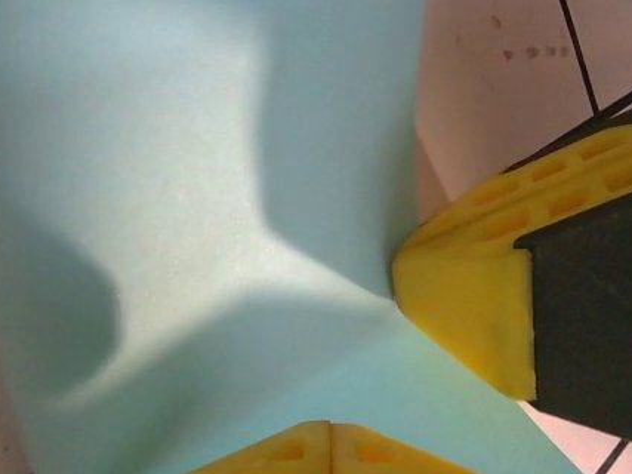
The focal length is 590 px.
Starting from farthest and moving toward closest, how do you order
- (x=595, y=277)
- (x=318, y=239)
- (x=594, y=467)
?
1. (x=594, y=467)
2. (x=318, y=239)
3. (x=595, y=277)

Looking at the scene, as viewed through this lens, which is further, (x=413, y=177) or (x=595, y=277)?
(x=413, y=177)

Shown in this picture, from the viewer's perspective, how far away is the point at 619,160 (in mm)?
114

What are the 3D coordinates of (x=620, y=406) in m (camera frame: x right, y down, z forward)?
(0.057, 0.032, 0.109)

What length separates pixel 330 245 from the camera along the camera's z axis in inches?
5.14

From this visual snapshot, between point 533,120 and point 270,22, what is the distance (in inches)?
3.57

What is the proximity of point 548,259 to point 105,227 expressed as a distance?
78 mm

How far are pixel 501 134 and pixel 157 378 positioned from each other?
115 millimetres

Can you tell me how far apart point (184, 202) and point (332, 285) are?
0.125 feet

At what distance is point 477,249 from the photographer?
0.114 m

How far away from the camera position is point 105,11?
10.5cm

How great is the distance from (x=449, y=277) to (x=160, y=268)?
0.057 metres

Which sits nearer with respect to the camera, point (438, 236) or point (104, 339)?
point (104, 339)

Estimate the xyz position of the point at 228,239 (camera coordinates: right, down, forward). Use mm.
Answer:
(-17, 0, 116)

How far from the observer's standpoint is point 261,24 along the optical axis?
123mm

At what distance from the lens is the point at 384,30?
0.143 m

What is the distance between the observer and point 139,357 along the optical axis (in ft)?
0.345

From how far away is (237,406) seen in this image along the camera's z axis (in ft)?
0.379

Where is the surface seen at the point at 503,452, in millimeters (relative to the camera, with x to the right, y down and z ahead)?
(51, 59, 159)

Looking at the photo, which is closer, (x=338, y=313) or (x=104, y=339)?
(x=104, y=339)

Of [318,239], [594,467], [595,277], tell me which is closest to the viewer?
[595,277]

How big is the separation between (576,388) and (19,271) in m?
0.101

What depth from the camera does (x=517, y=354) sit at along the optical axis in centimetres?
11.1
